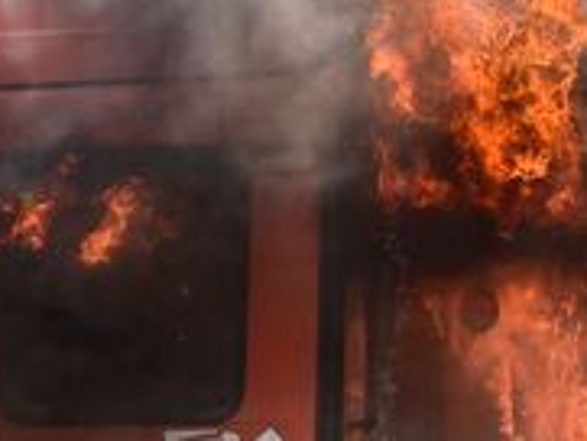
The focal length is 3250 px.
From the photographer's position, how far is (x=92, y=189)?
12.6 meters

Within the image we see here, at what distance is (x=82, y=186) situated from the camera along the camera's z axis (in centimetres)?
1259

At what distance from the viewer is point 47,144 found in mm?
12645

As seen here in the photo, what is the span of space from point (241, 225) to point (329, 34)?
32.1 inches

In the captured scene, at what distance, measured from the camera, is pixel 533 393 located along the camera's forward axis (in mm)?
12100

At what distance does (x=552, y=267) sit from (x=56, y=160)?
1990 millimetres

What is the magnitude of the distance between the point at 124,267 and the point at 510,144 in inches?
62.5

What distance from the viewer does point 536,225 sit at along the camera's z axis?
12.2 m

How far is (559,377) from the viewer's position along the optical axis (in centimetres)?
1209

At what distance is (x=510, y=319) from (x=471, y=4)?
1.18 metres

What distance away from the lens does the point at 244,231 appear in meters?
12.4

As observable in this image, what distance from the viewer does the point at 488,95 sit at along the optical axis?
12.1m

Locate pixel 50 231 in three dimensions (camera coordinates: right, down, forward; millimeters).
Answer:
(-945, 44, 12619)

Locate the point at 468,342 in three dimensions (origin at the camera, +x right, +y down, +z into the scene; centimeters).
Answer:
(66, 46, 1216)

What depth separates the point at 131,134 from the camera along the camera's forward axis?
41.1 ft

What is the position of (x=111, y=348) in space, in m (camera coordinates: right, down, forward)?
(-0.70, 0.49, 12.51)

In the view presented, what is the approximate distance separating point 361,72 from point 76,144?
1.21m

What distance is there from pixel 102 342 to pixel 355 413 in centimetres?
106
